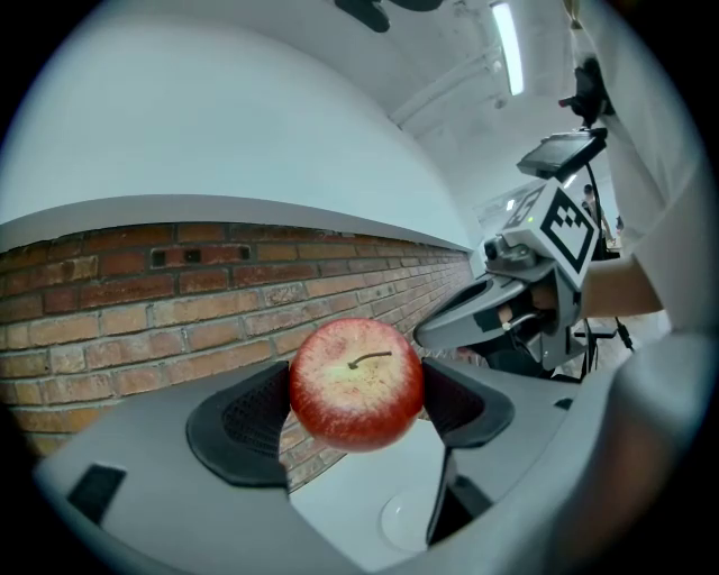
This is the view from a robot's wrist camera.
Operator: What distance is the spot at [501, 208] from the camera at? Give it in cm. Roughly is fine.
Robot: 262 cm
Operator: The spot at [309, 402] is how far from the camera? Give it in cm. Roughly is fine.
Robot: 6 cm
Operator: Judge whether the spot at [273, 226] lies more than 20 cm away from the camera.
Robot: Yes
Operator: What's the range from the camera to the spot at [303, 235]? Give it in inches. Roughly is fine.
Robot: 19 in
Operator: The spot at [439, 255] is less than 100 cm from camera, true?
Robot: No
